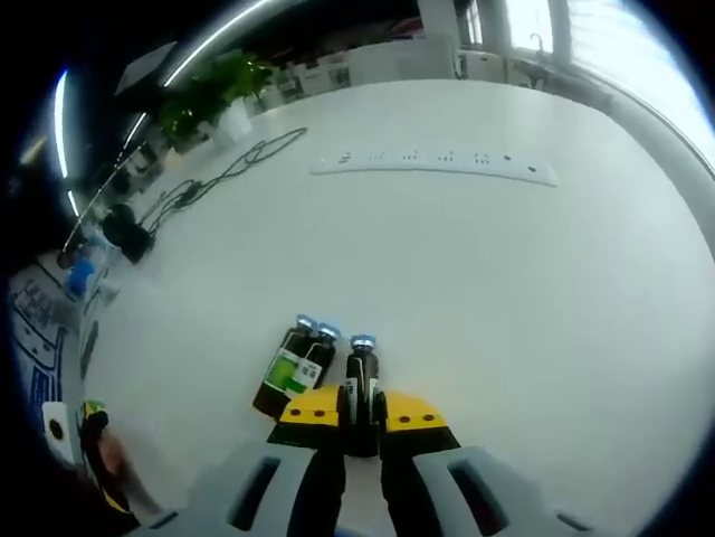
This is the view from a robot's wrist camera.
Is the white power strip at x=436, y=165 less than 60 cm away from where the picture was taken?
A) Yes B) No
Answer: A) Yes
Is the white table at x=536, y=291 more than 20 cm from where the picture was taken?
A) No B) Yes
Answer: A) No
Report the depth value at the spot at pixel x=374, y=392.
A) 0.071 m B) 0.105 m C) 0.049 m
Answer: B) 0.105 m
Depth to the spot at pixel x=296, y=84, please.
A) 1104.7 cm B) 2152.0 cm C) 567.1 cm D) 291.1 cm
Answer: D) 291.1 cm
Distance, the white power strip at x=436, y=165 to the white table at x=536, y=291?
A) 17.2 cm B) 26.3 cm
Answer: A) 17.2 cm
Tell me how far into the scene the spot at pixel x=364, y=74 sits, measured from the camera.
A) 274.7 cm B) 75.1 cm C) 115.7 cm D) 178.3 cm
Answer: B) 75.1 cm
